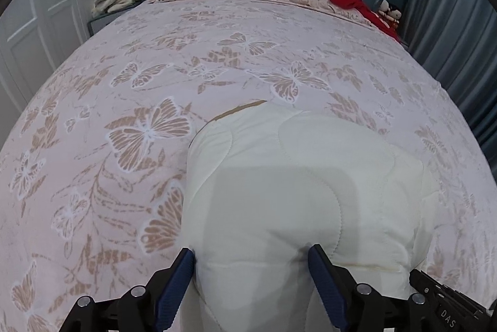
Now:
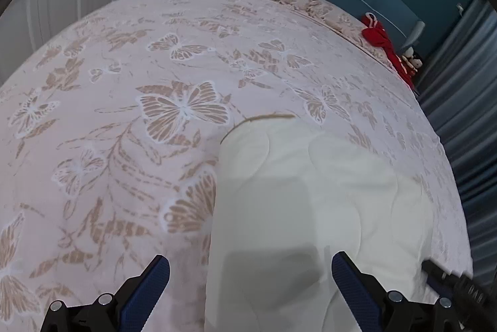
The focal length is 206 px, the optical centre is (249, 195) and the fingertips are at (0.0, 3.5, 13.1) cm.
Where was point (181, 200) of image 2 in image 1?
[153, 220]
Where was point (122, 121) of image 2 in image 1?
[97, 161]
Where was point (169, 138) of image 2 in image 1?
[137, 164]
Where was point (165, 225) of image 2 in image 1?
[143, 247]
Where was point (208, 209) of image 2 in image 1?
[179, 223]
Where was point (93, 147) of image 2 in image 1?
[77, 191]
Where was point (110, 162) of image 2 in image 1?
[92, 201]
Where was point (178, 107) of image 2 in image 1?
[142, 132]
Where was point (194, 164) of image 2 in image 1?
[162, 183]
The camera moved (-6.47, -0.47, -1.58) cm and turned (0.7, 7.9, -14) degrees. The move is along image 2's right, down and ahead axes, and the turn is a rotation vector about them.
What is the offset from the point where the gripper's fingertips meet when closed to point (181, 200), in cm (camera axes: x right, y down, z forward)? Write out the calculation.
Same point in image 1: (153, 220)
Lens distortion: too large to triangulate
Depth by eye ≈ 20.6 cm
Right of the camera ≈ -7.1 cm
Down from the camera ≈ 0.5 cm
Offset = (right, down, depth) - fingertips = (-7.1, 0.5, 20.6) - (0.0, 3.5, 13.1) = (-7.1, -3.0, 7.5) cm
Between the fingers? no
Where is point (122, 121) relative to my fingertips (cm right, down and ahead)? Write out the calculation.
Same point in image 1: (97, 161)
Lens distortion: too large to triangulate
Depth by eye ≈ 21.9 cm
Right of the camera ≈ -16.5 cm
Down from the camera ≈ -9.6 cm
Offset = (right, down, depth) - fingertips = (-16.5, -9.6, 21.9) - (0.0, 3.5, 13.1) = (-16.5, -13.1, 8.8) cm
Between the fingers? no
